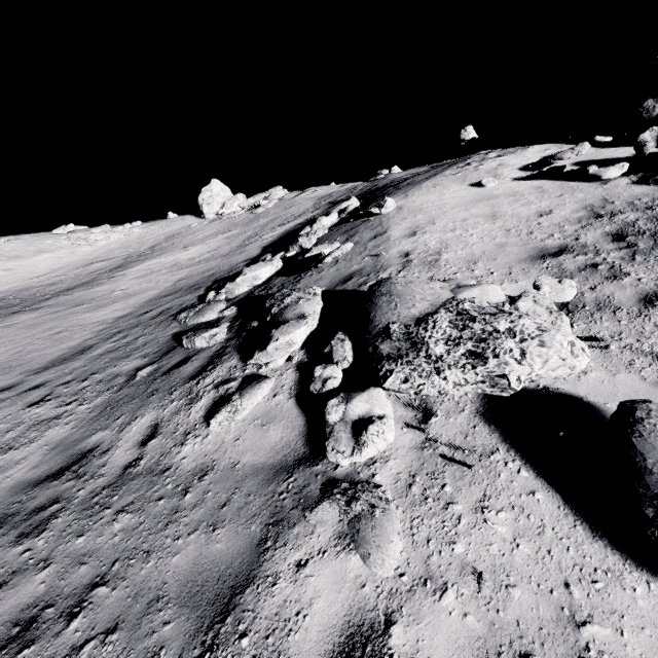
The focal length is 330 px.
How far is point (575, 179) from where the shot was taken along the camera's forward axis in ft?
32.2

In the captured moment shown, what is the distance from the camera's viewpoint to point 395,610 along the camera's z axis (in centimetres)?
254

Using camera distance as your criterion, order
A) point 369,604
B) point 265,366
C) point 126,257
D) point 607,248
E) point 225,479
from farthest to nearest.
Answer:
point 126,257, point 607,248, point 265,366, point 225,479, point 369,604

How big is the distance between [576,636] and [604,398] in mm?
2446

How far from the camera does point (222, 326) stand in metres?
7.62

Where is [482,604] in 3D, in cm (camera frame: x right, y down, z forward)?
(115, 206, 246)

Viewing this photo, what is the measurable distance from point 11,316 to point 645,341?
2182 cm

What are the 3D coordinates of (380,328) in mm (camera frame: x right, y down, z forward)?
(735, -7, 4660)

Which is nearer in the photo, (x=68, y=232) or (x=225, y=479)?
(x=225, y=479)

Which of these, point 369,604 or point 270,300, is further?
point 270,300

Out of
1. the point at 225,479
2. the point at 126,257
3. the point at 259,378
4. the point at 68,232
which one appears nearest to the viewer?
the point at 225,479

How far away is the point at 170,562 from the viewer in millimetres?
3250

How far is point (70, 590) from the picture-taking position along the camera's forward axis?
325cm

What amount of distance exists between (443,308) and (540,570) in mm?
2798

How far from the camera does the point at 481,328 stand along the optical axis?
3.86 meters

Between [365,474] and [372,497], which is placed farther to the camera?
[365,474]

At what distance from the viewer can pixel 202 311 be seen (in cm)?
919

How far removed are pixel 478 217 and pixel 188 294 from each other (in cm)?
988

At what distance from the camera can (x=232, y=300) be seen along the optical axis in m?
9.37

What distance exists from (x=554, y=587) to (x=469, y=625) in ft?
2.31

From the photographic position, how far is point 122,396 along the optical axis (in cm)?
656

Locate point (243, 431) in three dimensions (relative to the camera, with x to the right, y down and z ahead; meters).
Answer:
(-1.21, 1.45, 4.66)

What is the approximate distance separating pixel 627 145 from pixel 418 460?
15144 mm
